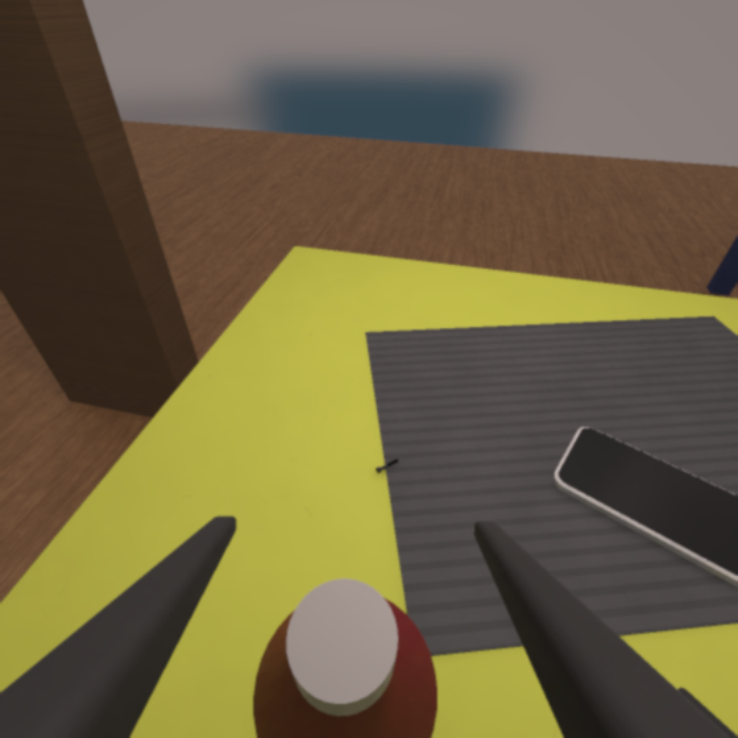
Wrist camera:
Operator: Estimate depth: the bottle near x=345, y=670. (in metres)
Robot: 0.112 metres
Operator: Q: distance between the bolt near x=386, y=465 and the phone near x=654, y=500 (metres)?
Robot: 0.195 metres
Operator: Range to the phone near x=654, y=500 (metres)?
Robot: 0.315 metres
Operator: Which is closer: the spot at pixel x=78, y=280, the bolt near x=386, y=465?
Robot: the bolt near x=386, y=465
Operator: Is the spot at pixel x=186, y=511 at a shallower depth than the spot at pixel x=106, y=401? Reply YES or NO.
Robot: YES
